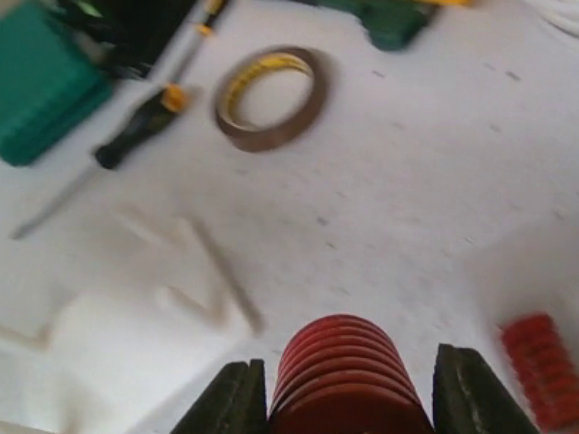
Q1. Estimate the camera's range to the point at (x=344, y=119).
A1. 42.9 cm, roughly.

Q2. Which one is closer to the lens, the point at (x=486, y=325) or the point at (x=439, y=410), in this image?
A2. I'd say the point at (x=439, y=410).

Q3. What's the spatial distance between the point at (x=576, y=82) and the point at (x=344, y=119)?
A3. About 16.9 cm apart.

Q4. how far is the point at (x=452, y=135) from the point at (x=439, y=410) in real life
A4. Somewhere around 31.9 cm.

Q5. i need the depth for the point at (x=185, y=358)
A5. Close to 37.7 cm.

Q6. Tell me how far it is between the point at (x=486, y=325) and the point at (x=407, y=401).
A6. Approximately 24.6 cm.

